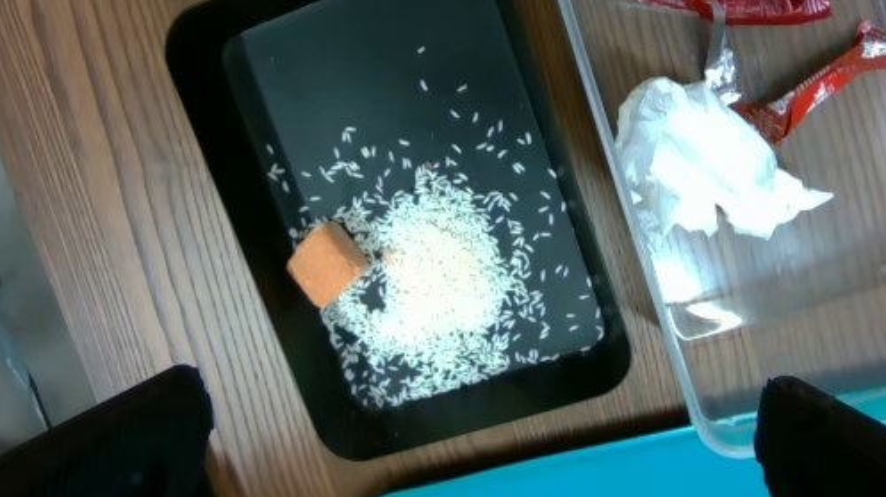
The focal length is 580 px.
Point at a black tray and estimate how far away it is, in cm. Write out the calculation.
Pixel: (205, 41)
Edges: (240, 248), (558, 137)
Span in the image = √((558 − 240)² + (248 − 137)²) = 337 px
Physical span ≈ 19.0 cm
Distance from the camera = focal length × physical span / span in the image = 580 × 19.0 / 337 = 32.7 cm
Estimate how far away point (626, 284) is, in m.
0.345
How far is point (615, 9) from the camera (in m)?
0.321
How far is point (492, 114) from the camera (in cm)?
33.3
